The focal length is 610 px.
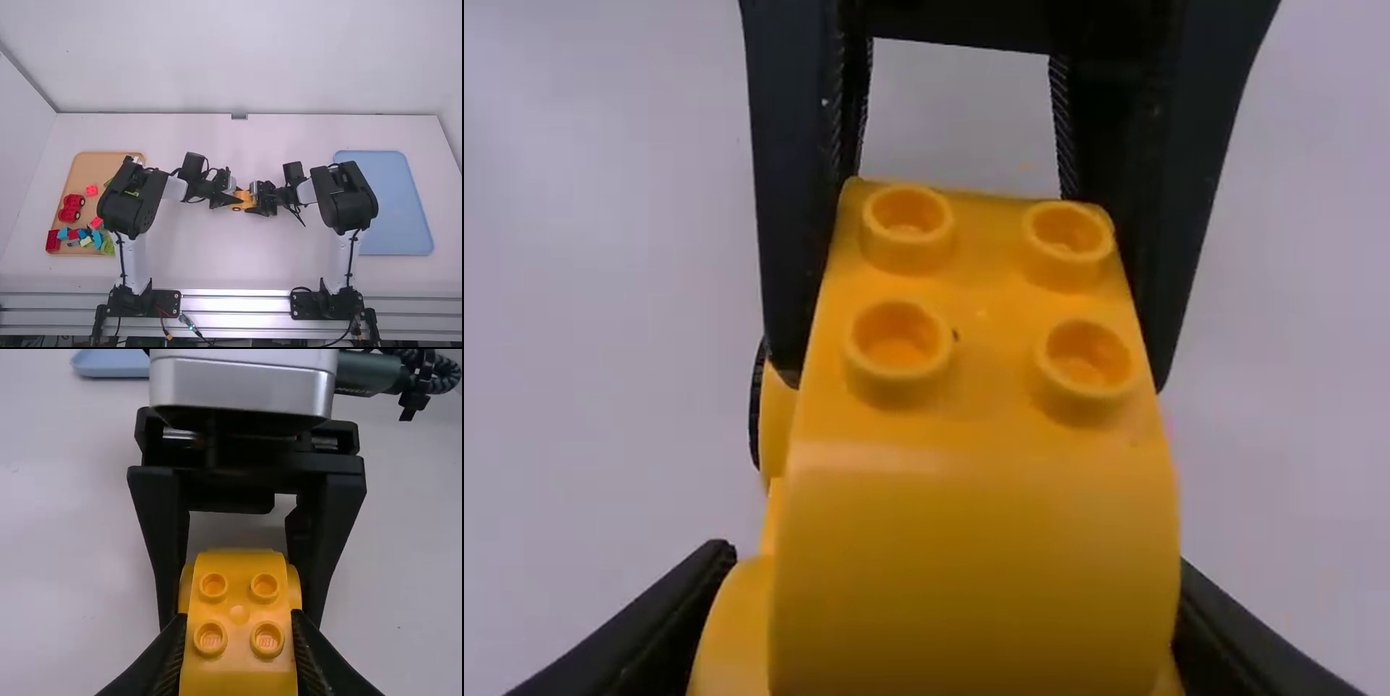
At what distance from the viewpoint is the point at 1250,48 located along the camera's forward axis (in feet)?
0.203

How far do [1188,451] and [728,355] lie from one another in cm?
9.9

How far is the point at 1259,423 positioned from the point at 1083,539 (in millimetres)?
99

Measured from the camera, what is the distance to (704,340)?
0.436 feet

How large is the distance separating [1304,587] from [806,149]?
4.44 inches

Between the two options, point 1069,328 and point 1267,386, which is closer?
point 1069,328

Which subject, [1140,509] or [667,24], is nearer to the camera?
[1140,509]

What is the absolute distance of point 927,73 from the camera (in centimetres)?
20.5

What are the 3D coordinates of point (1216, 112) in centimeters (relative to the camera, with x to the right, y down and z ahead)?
(3.0, -2.4, 6.3)

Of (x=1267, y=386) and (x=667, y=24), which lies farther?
(x=667, y=24)

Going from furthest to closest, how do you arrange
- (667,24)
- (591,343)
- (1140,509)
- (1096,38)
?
(667,24)
(591,343)
(1096,38)
(1140,509)

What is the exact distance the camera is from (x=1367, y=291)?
0.512ft

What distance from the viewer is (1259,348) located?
14.2 centimetres

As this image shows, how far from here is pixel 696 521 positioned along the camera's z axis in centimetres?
10.9

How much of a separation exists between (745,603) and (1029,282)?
1.86 inches

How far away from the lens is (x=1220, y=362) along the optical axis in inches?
5.46

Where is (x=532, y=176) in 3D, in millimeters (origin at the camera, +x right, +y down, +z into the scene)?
(-106, -46, 161)

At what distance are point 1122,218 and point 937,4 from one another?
0.071m

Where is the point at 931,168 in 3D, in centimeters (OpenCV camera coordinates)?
(0.1, -5.2, 17.4)

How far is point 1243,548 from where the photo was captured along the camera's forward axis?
11.3 cm

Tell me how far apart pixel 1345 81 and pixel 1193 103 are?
0.215m

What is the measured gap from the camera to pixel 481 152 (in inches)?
6.54

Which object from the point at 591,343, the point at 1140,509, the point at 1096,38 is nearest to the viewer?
the point at 1140,509
